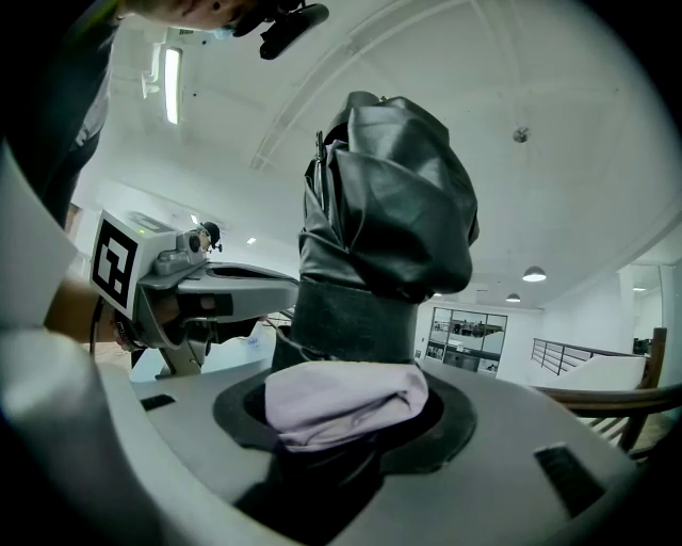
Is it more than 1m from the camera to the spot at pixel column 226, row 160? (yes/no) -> Yes.
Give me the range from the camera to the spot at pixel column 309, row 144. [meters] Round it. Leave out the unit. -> 2.3
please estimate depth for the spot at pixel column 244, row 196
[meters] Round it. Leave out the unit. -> 3.0
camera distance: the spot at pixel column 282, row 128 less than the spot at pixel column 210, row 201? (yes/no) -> Yes.
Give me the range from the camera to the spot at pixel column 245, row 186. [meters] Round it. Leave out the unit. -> 2.9
